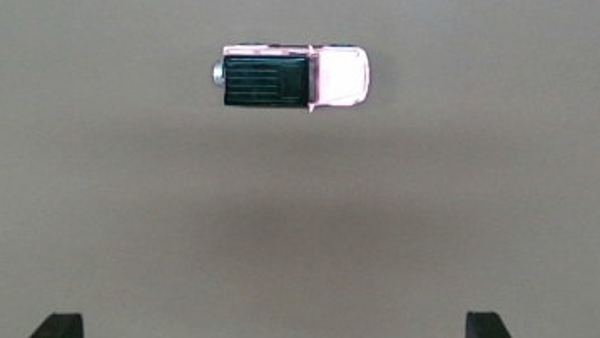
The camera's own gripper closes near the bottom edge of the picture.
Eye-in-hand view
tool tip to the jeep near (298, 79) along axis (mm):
374
